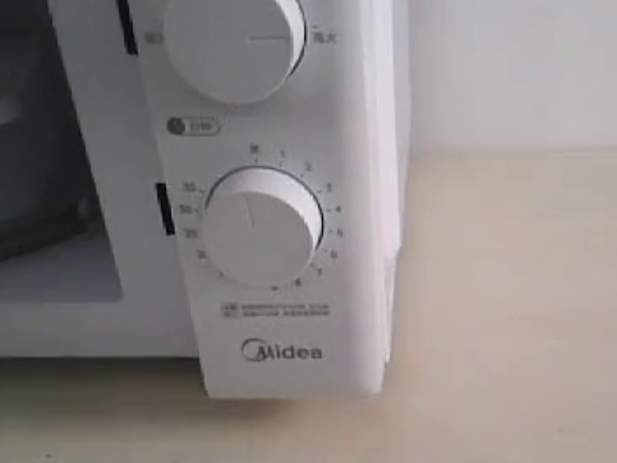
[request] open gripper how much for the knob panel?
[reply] 4.4 cm.
